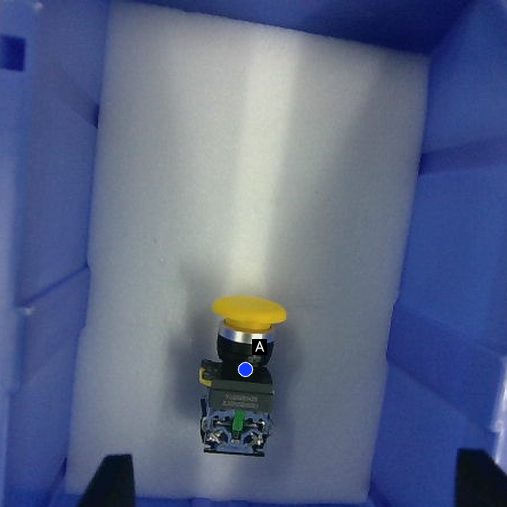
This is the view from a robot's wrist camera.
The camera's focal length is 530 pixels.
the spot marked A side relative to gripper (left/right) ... Left.
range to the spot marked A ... 0.27 meters.
